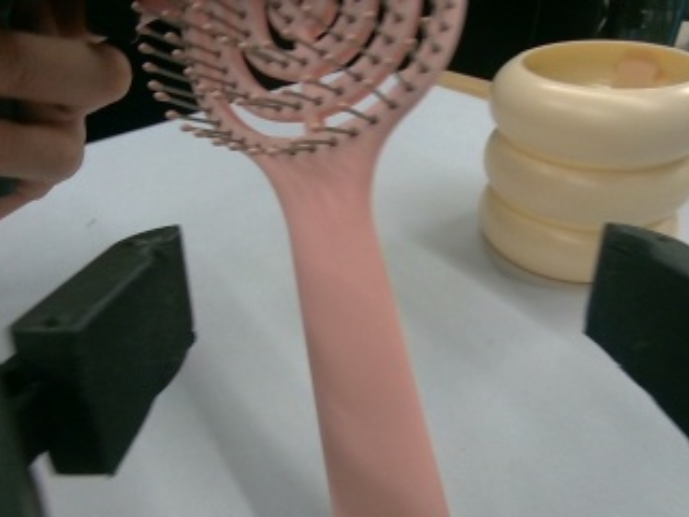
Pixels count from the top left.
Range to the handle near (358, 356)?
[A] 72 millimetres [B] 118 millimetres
B

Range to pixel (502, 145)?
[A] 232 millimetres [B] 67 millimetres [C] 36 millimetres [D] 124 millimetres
A

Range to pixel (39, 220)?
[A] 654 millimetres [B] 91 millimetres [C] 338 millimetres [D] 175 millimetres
C

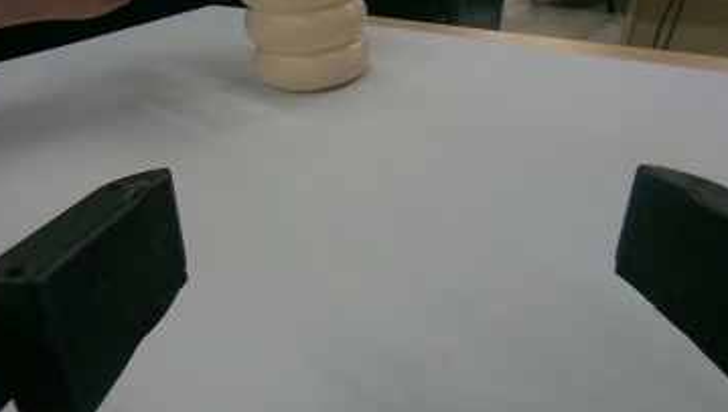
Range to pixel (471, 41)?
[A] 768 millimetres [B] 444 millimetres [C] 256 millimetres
B

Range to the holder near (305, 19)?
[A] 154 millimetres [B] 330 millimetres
B

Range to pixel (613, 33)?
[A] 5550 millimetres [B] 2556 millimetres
B

